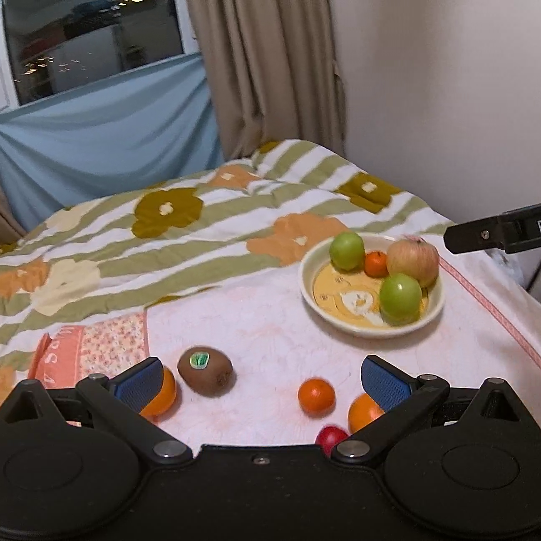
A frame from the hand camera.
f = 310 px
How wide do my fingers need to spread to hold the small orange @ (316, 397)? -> ~3.6 centimetres
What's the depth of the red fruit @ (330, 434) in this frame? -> ~25.3 centimetres
